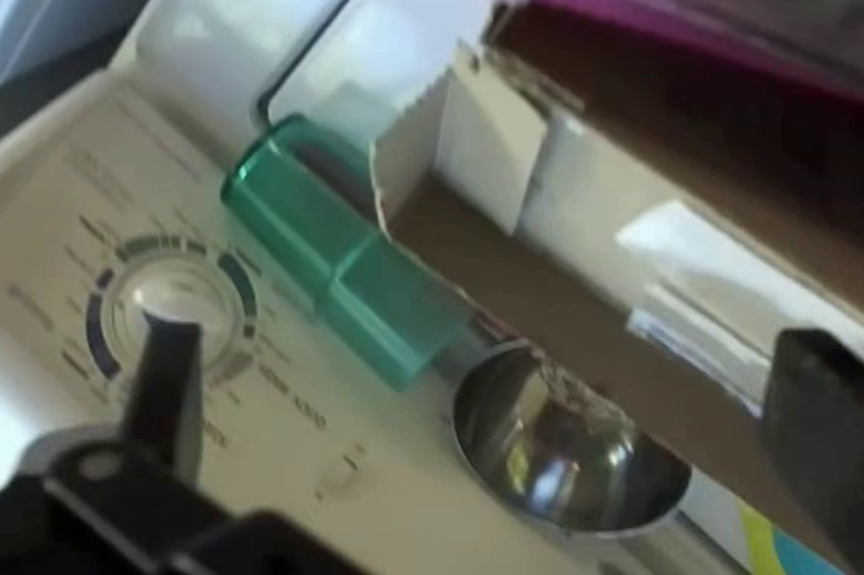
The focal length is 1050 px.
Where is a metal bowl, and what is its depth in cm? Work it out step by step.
Location: (563, 456)
Endpoints: (460, 386), (659, 518)
Apparent size = sqrt((659 - 460)**2 + (518 - 386)**2) = 239 px
Real size ~ 11.6 cm
Distance = focal length * real size / apparent size = 1050 * 11.6 / 239 = 51.0 cm
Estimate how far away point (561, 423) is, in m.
0.56
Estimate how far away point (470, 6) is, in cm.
51.0
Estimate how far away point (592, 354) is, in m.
0.37
